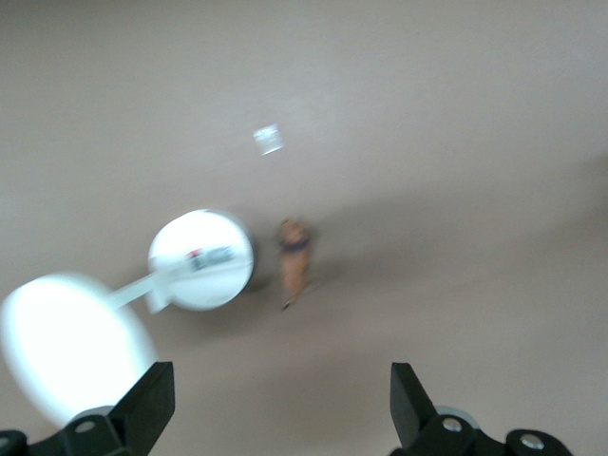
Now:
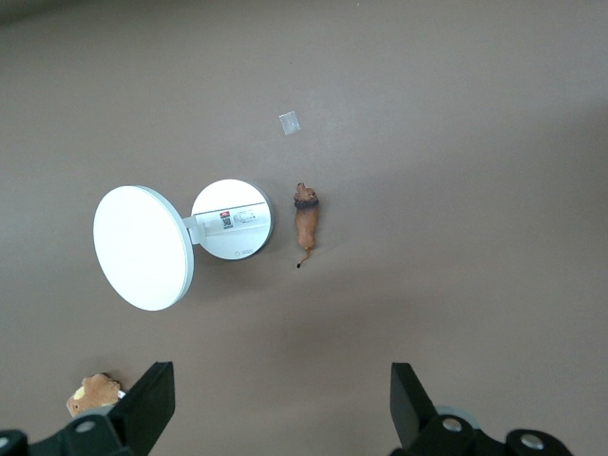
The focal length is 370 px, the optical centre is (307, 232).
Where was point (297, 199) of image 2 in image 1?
[284, 240]
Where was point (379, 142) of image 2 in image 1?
[377, 160]
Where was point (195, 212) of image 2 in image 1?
[154, 255]
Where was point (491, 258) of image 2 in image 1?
[503, 288]
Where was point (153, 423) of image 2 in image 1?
on the gripper
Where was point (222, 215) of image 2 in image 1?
[191, 254]
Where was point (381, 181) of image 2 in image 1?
[380, 206]
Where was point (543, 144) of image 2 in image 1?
[563, 158]
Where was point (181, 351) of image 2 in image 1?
hidden
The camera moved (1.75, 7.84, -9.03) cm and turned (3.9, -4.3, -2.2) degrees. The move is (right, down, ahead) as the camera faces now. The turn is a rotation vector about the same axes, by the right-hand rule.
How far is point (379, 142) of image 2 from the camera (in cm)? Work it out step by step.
In image 1: (377, 160)
Lens distortion: small
With the camera's turn undone = (377, 160) rotated by (-3.9, 4.3, 2.2) degrees = (408, 188)
Parallax in y = 188 - 142 = 46 px
Pixels from centre = 188 - 232 = -44 px
Depth = (focal length * move down - pixels from centre * move ahead) / parallax = (370 * 7.84 - (-44) * (-9.03)) / 46 = (2900.8 - 397.32) / 46 = 2503.48 / 46 = 54.4 cm
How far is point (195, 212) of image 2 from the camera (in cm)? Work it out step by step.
In image 1: (154, 255)
Lens distortion: small
With the camera's turn undone = (154, 255) rotated by (-3.9, 4.3, 2.2) degrees = (184, 274)
Parallax in y = 274 - 212 = 62 px
Pixels from centre = 274 - 232 = 42 px
Depth = (focal length * move down - pixels from centre * move ahead) / parallax = (370 * 7.84 - 42 * (-9.03)) / 62 = (2900.8 - (-379.26)) / 62 = 3280.06 / 62 = 52.9 cm
